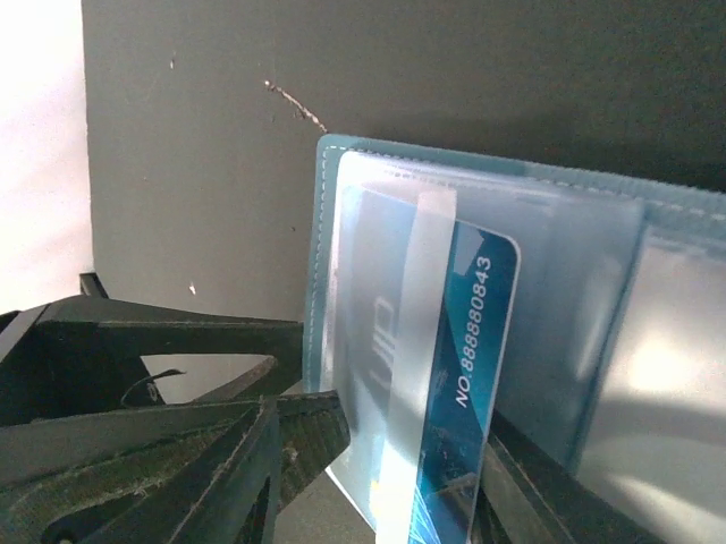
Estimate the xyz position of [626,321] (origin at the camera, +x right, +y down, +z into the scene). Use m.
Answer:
(0.044, 0.008, 0.072)

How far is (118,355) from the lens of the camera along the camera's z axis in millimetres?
131

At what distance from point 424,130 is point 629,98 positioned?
0.145 ft

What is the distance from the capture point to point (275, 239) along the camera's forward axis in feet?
0.54

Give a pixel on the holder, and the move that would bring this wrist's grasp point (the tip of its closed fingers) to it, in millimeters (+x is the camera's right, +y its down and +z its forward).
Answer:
(682, 214), offset (46, -42, -30)

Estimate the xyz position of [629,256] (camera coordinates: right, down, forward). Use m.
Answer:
(0.043, -0.003, 0.071)

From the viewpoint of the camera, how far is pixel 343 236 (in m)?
0.11

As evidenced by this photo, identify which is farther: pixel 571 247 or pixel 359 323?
pixel 359 323

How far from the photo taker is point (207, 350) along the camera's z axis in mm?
136

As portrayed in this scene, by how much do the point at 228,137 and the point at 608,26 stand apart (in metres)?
0.15

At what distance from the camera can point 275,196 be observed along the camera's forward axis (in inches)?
6.35

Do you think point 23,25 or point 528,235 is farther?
point 23,25

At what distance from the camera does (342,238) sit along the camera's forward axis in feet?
0.35

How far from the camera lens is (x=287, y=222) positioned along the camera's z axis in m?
0.16

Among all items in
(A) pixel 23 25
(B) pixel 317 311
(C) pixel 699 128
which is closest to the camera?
(C) pixel 699 128

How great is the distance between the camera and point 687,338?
0.215 ft

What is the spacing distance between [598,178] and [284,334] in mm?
98

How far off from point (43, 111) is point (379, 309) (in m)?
0.40
